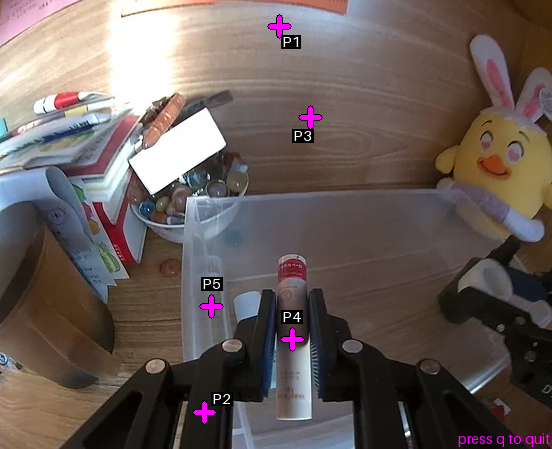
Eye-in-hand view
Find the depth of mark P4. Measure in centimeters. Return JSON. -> {"estimate_cm": 10.2}
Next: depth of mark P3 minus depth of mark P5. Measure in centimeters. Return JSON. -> {"estimate_cm": 8.5}
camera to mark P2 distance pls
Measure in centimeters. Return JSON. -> {"estimate_cm": 4.7}
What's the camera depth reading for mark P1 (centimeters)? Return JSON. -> {"estimate_cm": 18.2}
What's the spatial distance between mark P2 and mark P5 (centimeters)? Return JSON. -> {"estimate_cm": 12.6}
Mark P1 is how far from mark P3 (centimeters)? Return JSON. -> {"estimate_cm": 10.5}
